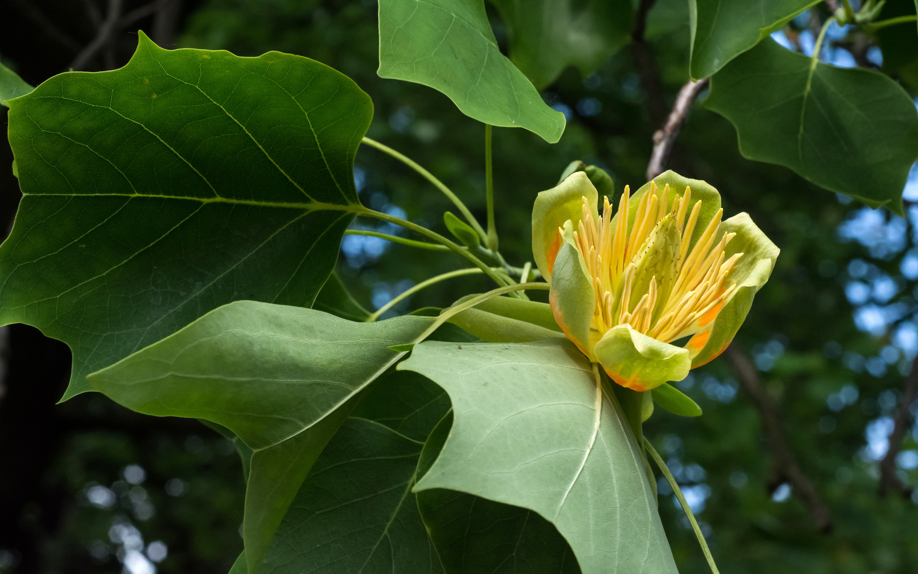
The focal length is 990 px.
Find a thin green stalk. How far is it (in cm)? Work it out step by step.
Pixel: (435, 238)
Opposite edges: (363, 207), (505, 279)
Size in pixels = √((505 - 363)² + (279 - 207)²) = 159 px
Actual size ≈ 4.0 cm
Distance = focal length · actual size / size in pixels = 990 · 4.0 / 159 = 24.9 cm
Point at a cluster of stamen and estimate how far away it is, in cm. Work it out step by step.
Pixel: (671, 268)
Opposite edges: (579, 225), (722, 303)
Size in pixels = √((722 - 579)² + (303 - 225)²) = 163 px
Actual size ≈ 3.7 cm
Distance = focal length · actual size / size in pixels = 990 · 3.7 / 163 = 22.5 cm
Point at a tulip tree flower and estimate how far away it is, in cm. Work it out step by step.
Pixel: (648, 274)
Opposite edges: (532, 243), (751, 302)
Size in pixels = √((751 - 532)² + (302 - 243)²) = 227 px
Actual size ≈ 5.1 cm
Distance = focal length · actual size / size in pixels = 990 · 5.1 / 227 = 22.2 cm
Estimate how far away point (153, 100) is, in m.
0.21
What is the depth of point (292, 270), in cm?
23.8
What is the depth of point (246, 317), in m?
0.19
